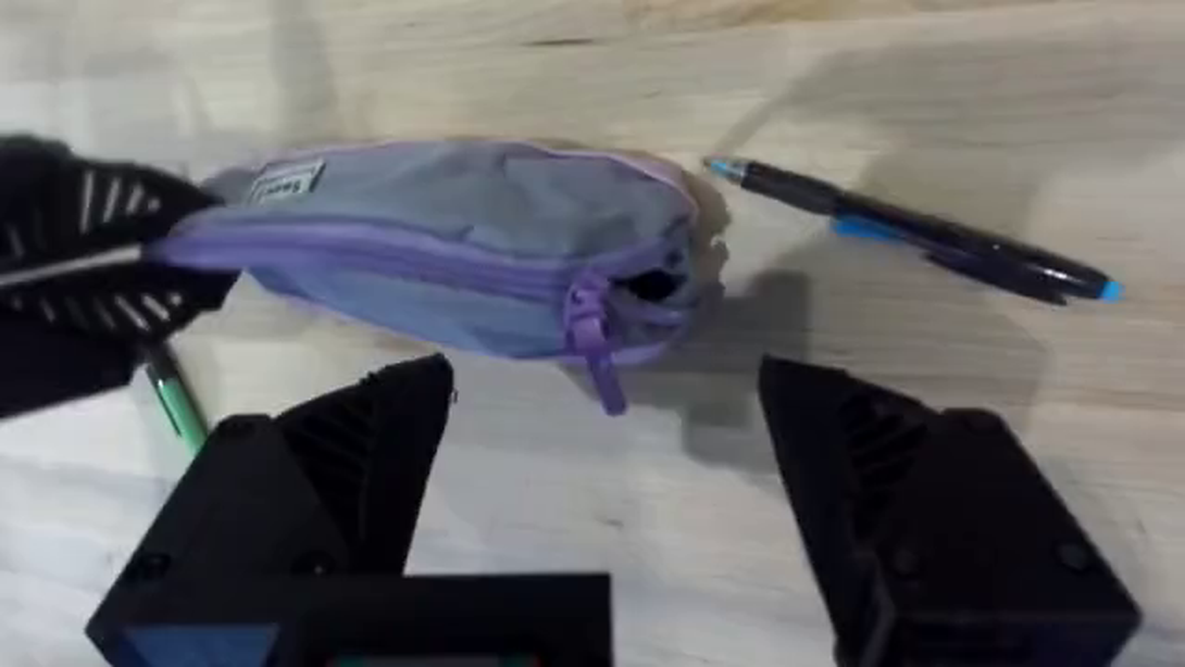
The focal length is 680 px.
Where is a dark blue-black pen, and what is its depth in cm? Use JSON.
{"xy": [908, 230], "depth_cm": 24.6}
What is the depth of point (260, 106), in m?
0.332
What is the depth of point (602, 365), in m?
0.212
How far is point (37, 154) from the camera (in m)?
0.219
